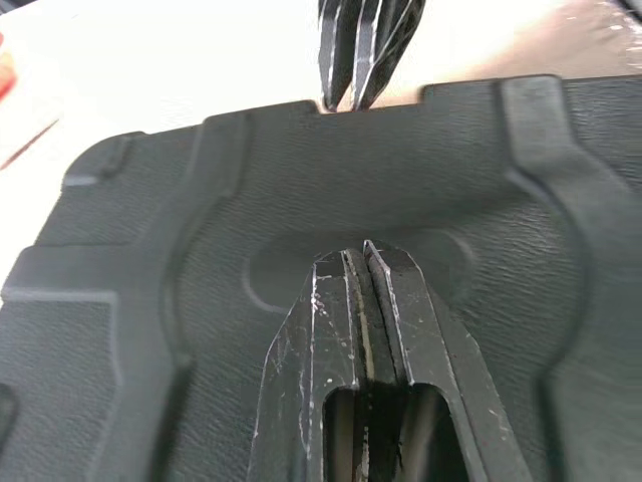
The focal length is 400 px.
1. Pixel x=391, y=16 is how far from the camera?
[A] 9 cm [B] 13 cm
[B] 13 cm
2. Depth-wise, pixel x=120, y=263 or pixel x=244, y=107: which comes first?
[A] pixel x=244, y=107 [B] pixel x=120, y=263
[B] pixel x=120, y=263
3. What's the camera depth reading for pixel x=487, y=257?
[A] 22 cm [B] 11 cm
[B] 11 cm
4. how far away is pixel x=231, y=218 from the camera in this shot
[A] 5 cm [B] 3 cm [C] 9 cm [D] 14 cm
[D] 14 cm
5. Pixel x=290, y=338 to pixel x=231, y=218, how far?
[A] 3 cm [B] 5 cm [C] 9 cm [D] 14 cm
[C] 9 cm
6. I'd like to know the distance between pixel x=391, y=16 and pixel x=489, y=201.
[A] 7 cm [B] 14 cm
[A] 7 cm
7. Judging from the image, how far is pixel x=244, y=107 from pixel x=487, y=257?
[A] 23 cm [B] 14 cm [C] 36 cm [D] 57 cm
[B] 14 cm
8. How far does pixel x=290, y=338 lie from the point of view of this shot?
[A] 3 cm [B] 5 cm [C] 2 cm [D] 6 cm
[D] 6 cm
